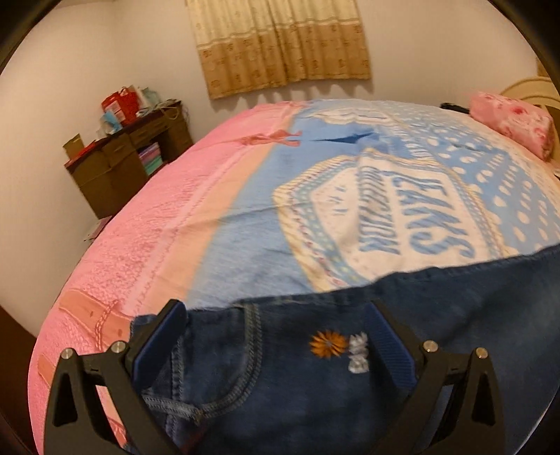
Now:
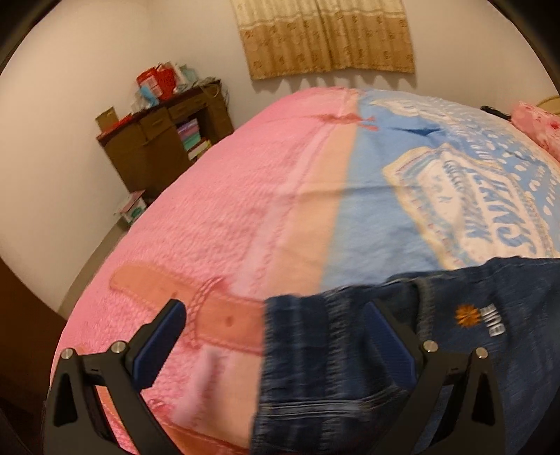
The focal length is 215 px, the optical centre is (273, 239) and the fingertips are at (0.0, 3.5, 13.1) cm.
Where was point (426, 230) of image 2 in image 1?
[302, 249]
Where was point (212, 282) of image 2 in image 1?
[112, 304]
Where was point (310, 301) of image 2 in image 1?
[159, 320]
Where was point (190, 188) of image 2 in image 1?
[114, 225]
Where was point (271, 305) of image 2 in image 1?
[134, 321]
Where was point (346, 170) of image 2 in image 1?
[235, 197]
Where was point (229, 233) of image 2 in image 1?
[126, 266]
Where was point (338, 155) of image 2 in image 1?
[236, 181]
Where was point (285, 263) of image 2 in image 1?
[159, 288]
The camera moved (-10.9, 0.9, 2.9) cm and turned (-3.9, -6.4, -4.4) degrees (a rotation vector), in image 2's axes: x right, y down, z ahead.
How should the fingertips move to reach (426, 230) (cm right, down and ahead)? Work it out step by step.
Match in image 1: (302, 249)
Lens distortion: too large to triangulate
Depth ~ 18.4 cm
Right of the camera ~ 16.1 cm
Down from the camera ~ -1.0 cm
From the fingertips = (right, down, depth) - fingertips = (16.1, -1.0, 18.4) - (0.0, 3.5, 13.1) = (16.1, -4.5, 5.3) cm
Between the fingers? no
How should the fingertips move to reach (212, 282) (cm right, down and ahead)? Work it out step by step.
Match in image 1: (112, 304)
Lens distortion: too large to triangulate
Depth ~ 17.3 cm
Right of the camera ~ -5.1 cm
Down from the camera ~ 3.6 cm
From the fingertips = (right, down, depth) - fingertips = (-5.1, 3.6, 17.3) - (0.0, 3.5, 13.1) = (-5.1, 0.1, 4.2) cm
Between the fingers? no
